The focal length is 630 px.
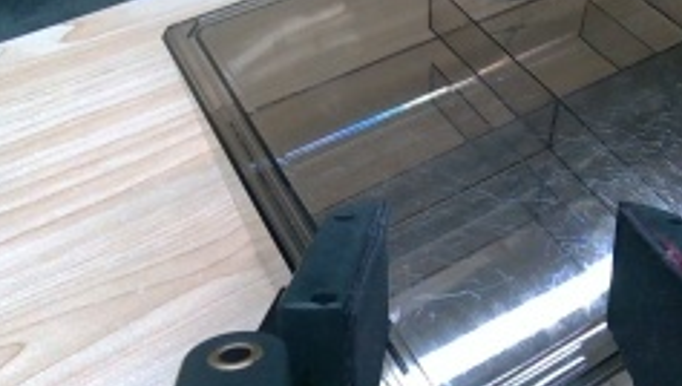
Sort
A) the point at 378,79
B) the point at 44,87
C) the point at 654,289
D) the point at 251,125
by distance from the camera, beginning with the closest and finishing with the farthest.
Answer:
the point at 654,289 → the point at 251,125 → the point at 378,79 → the point at 44,87

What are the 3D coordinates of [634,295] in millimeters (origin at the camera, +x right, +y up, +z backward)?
(43, -15, -86)

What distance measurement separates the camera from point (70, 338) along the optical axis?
23.4cm

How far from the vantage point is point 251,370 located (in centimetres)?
6.8

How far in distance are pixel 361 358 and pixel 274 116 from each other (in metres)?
0.135

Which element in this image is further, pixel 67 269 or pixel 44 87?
pixel 44 87

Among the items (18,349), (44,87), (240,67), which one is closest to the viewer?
(240,67)

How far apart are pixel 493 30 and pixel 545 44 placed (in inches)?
1.16

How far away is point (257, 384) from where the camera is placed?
0.214ft

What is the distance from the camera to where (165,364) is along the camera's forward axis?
0.223m

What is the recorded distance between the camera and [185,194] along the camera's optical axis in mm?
269

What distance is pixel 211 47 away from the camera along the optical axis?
171 mm

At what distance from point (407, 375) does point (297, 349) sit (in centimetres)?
3.2

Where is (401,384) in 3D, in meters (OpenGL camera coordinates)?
(0.010, -0.030, -0.097)

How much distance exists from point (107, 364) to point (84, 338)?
14 mm

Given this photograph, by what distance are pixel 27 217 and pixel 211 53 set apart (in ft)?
0.470

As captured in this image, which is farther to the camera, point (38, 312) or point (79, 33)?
point (79, 33)

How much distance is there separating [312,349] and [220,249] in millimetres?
182

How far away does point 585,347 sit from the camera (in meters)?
0.089

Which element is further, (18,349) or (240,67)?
(18,349)

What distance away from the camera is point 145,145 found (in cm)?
28.8

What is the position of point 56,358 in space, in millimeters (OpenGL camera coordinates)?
(-97, -57, -230)

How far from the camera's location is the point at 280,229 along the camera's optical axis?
12.0cm
